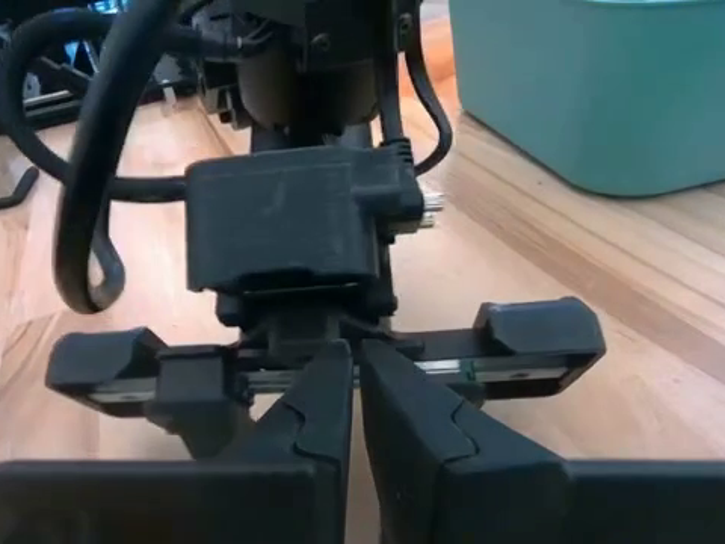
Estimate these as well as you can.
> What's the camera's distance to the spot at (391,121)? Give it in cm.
16.4 centimeters
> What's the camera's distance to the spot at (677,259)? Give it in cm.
28.4 centimeters
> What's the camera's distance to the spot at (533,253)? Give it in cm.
29.7 centimeters
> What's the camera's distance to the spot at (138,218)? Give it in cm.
36.9 centimeters
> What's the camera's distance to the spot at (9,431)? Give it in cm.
21.1 centimeters
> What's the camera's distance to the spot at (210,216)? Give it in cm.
12.0 centimeters
